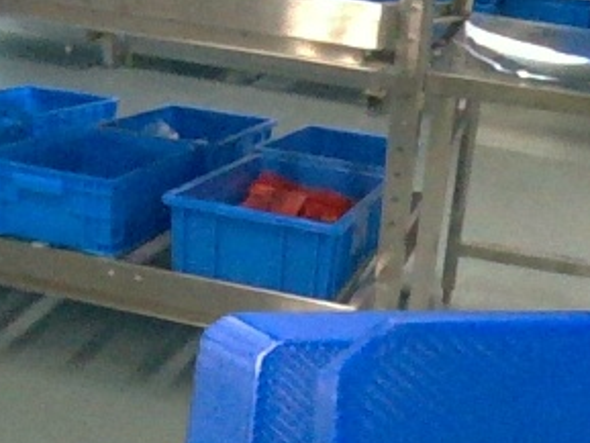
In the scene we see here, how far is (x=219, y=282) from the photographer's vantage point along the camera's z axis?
5.304 feet

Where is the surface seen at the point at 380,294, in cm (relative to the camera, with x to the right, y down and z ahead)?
(17.4, 14.9, 165.5)

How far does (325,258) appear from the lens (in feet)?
5.063

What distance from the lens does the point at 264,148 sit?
2060 mm

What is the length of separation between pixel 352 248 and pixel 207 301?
303 millimetres

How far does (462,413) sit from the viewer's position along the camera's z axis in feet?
0.206

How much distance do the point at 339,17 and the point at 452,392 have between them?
1324 millimetres

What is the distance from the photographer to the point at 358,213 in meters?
1.627

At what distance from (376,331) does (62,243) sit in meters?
1.768

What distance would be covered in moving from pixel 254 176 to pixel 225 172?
16.1cm

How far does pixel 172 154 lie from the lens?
2.093m

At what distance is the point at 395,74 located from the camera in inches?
57.64

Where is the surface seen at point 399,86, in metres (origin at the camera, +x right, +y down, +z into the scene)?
(0.185, -0.234, 1.475)

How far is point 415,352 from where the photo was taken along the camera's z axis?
0.066m

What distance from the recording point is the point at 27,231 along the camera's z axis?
5.853ft

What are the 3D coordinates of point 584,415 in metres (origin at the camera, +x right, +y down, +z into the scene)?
(0.023, 0.015, 0.061)
